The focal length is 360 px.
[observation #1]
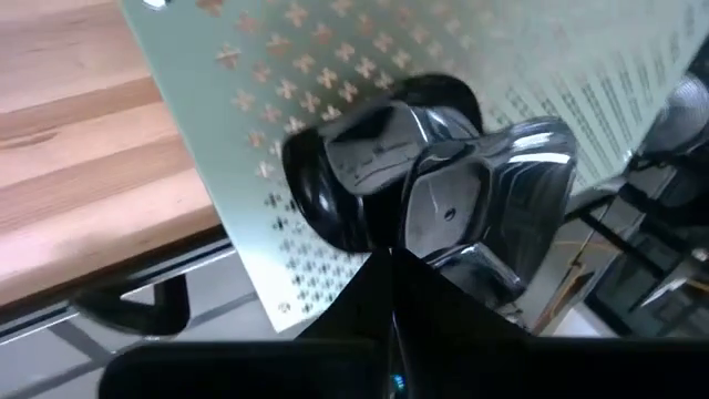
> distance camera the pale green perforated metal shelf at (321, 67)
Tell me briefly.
About 0.130 meters from the camera.
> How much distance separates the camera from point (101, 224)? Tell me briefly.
Close to 0.277 meters.
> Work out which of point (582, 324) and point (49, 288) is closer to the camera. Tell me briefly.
Point (49, 288) is in front.
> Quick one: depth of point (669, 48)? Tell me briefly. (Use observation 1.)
The depth is 0.224 meters.
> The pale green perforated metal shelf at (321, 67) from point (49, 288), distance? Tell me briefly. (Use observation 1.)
Straight line: 0.311 meters.
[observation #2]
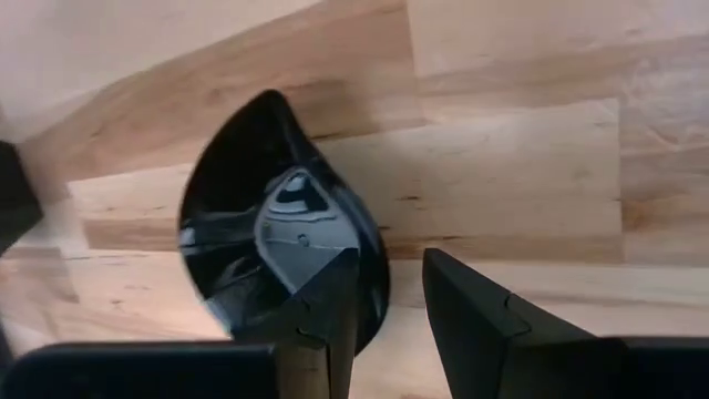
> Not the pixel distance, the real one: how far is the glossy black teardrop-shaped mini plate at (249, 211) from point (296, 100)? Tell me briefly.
Roughly 0.043 meters in a straight line.
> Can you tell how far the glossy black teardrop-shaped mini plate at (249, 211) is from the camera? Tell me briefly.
Estimated at 0.120 meters.
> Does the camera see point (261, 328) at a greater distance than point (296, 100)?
nope
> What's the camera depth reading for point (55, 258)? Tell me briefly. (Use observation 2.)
0.258 meters, roughly.
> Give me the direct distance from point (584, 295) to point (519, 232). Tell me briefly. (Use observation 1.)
roughly 5.030 meters
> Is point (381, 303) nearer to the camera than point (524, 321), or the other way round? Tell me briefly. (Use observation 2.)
Point (524, 321) sits closer.
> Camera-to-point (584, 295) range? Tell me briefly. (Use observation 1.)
Close to 4.291 meters.
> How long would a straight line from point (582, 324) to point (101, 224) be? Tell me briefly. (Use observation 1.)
My estimate is 5.085 meters.
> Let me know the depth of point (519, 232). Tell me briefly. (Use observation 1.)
It's about 0.142 meters away.
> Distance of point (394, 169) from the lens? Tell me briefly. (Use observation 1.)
The camera is 0.125 meters from point (394, 169).
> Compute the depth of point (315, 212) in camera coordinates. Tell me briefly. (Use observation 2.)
It's 0.111 meters away.
